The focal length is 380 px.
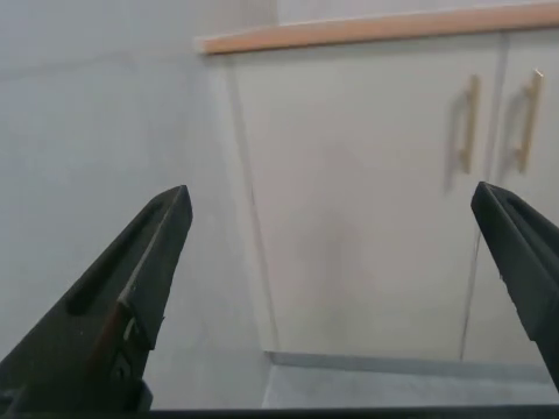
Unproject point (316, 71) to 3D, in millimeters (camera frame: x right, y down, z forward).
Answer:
(57, -208, 576)

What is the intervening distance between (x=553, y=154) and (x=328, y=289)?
45.9 centimetres

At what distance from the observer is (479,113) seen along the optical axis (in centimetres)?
55.3

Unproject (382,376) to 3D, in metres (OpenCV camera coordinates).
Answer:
(0.251, 0.406, 0.901)

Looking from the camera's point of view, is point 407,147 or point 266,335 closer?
point 407,147

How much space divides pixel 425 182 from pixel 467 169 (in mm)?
68

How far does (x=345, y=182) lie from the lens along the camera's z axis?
0.651 metres

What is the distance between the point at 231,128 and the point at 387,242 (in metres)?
0.344

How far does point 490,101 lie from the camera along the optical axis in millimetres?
543

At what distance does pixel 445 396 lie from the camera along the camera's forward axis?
83.7 cm

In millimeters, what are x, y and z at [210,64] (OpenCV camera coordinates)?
(-106, -225, 603)

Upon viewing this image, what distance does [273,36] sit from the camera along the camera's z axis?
56.1 cm

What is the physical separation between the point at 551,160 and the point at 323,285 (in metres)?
0.457

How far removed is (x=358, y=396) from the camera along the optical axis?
866mm

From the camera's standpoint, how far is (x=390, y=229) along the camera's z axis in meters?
0.678

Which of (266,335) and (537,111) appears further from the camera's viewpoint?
(266,335)

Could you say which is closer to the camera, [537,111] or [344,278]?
[537,111]

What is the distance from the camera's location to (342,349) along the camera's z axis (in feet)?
2.763

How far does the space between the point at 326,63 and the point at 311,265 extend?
1.241ft

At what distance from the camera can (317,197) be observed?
0.676 meters

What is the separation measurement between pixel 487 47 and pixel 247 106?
0.364 metres
